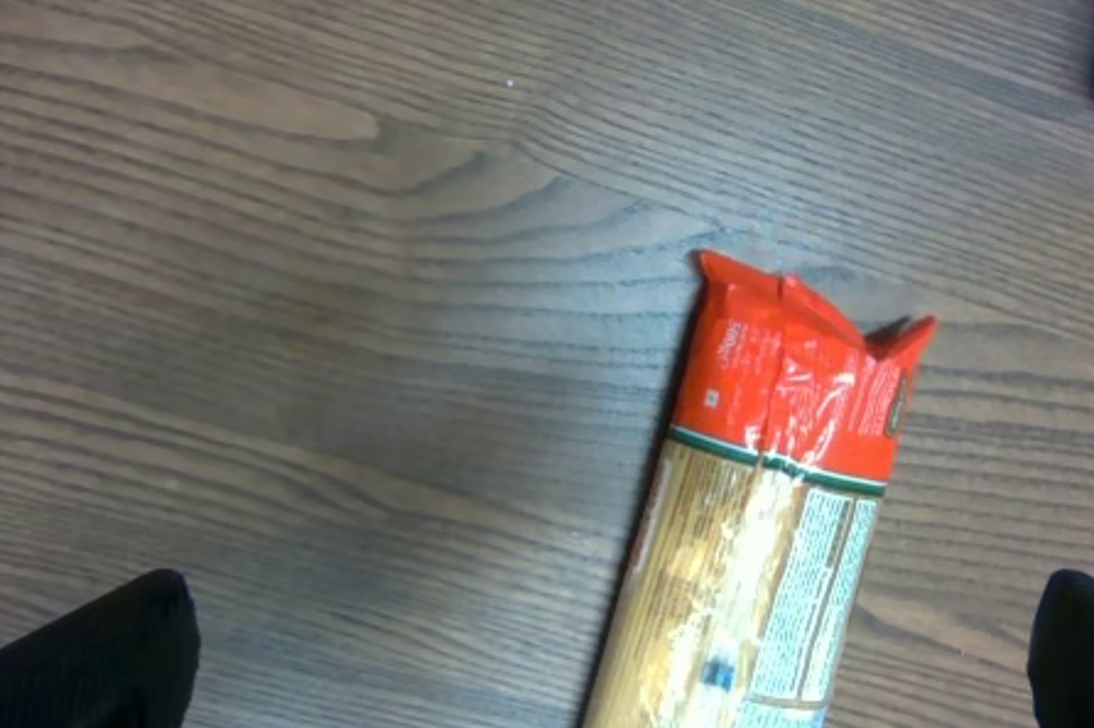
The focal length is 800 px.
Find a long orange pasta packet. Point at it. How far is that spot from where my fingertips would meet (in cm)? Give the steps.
Where the fingertips would meet: pixel (593, 618), depth ≈ 9.5 cm
Long orange pasta packet: pixel (710, 697), depth ≈ 27.4 cm
Forward = object depth − fingertip depth = 27.4 − 9.5 = 17.9 cm
Right of the fingertips ≈ 3.9 cm
Down from the fingertips ≈ 9.1 cm
Distance = √(forward² + right² + down²) = √(17.9² + 3.9² + 9.1²) = 20.5 cm
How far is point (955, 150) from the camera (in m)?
0.319
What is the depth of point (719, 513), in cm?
27.5
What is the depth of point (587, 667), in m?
0.303
